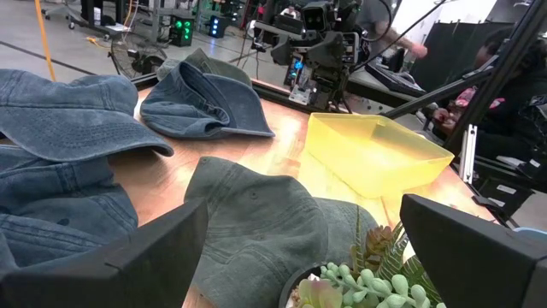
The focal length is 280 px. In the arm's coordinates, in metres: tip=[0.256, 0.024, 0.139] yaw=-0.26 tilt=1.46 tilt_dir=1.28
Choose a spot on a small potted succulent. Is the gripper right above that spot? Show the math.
Small potted succulent: pixel (359, 278)
Where the gripper would land: below the picture
Error right in the picture ~ 0.055 m
Error up in the picture ~ 0.021 m
Picture right, in the arm's axes = (cos(yaw), sin(yaw)) = (cos(-0.26), sin(-0.26)) = (0.966, -0.257)
Picture up, in the arm's axes = (-sin(yaw), cos(yaw)) = (0.257, 0.966)
Move = error right * picture right + error up * picture up = 0.055 * (0.966, -0.257) + 0.021 * (0.257, 0.966) = (0.059, 0.006) m
New position = tip + move = (0.256, 0.024) + (0.059, 0.006) = (0.315, 0.030) m
Length of the move = sqrt(0.059**2 + 0.006**2) = 0.059 m
Lined up (within 0.02 m)? 0.059 >= 0.02, so no
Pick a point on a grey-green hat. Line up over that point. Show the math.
Grey-green hat: pixel (255, 217)
Where the gripper would land: below the picture
Error right in the picture ~ -0.001 m
Error up in the picture ~ 0.119 m
Picture right, in the arm's axes = (cos(yaw), sin(yaw)) = (cos(-0.26), sin(-0.26)) = (0.966, -0.257)
Picture up, in the arm's axes = (-sin(yaw), cos(yaw)) = (0.257, 0.966)
Move = error right * picture right + error up * picture up = -0.001 * (0.966, -0.257) + 0.119 * (0.257, 0.966) = (0.030, 0.115) m
New position = tip + move = (0.256, 0.024) + (0.030, 0.115) = (0.286, 0.139) m
Length of the move = sqrt(0.030**2 + 0.115**2) = 0.119 m
Lined up before moving (within 0.02 m)? 0.119 >= 0.02, so no
